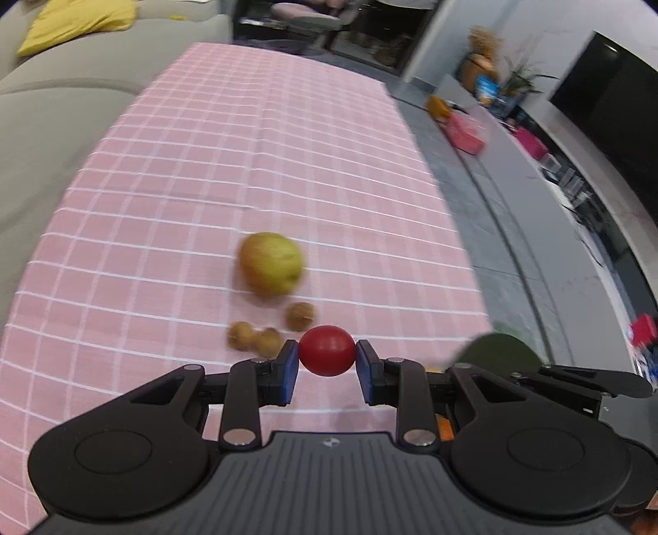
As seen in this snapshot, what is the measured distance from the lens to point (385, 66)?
2.515 metres

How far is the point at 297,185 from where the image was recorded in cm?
41.3

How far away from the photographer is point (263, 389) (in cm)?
10.0

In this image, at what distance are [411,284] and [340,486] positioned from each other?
0.353 m

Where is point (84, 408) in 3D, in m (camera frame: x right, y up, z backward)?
(-0.208, -0.113, -0.178)

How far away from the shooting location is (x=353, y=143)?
1.756ft

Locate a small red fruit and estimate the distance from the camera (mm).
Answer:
(327, 350), 145 mm

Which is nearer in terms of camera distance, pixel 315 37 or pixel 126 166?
pixel 126 166

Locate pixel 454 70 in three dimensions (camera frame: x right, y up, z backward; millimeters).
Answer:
(1119, 1830, -2151)

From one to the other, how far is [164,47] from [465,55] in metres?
2.594

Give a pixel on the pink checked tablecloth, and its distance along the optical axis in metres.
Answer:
[255, 144], 0.437 metres

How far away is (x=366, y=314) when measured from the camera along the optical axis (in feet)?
1.093

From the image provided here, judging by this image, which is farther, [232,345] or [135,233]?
[135,233]

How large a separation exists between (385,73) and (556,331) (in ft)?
8.610

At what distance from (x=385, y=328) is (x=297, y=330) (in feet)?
0.328

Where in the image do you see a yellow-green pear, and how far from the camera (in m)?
(271, 264), 0.261 m

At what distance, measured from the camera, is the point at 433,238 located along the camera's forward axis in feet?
1.484

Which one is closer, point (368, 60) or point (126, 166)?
point (126, 166)

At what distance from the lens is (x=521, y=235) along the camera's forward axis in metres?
1.485

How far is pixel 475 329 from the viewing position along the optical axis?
37.8 centimetres
